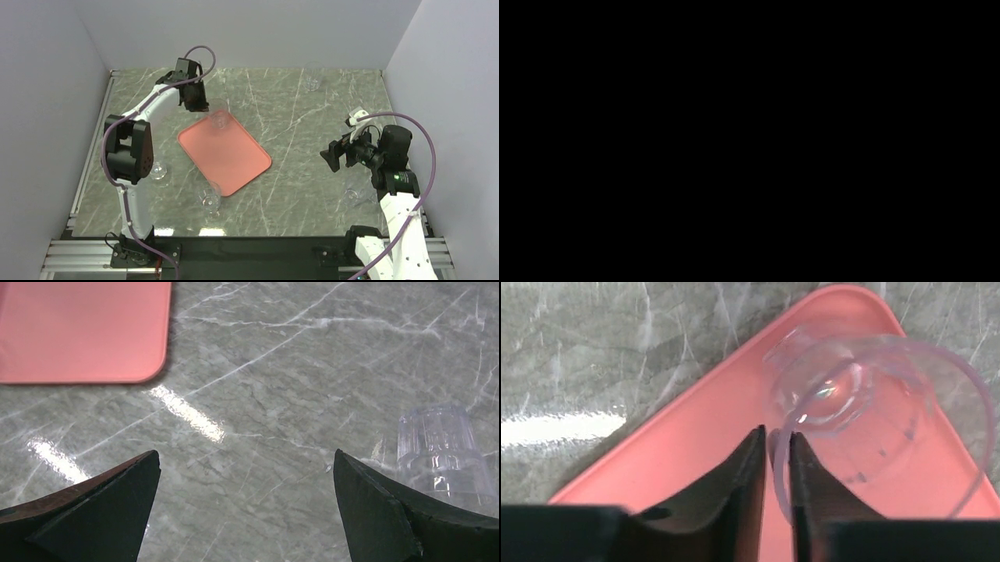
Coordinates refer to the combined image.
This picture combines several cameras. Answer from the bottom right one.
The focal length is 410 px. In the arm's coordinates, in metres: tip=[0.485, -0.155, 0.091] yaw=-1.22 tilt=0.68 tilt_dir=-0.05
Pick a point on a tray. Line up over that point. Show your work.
Tray: at (702, 452)
Spot straight below the gripper: (743, 390)
Offset right in the picture ≈ -0.022 m
Offset up in the picture ≈ -0.034 m
Picture right, in the arm's axes = (cos(yaw), sin(yaw)) = (cos(-1.22), sin(-1.22)) = (0.344, -0.939)
Picture up, in the arm's axes = (-sin(yaw), cos(yaw)) = (0.939, 0.344)
Move = offset right * picture right + offset up * picture up = -0.022 * (0.344, -0.939) + (-0.034) * (0.939, 0.344) = (-0.039, 0.009) m
Goal = tip + move = (0.485, -0.155) + (-0.039, 0.009) = (0.446, -0.146) m
Distance to move = sqrt((-0.039)^2 + 0.009^2) = 0.040 m
Lined up before moving (within 0.02 m)? 0.040 >= 0.02, so no
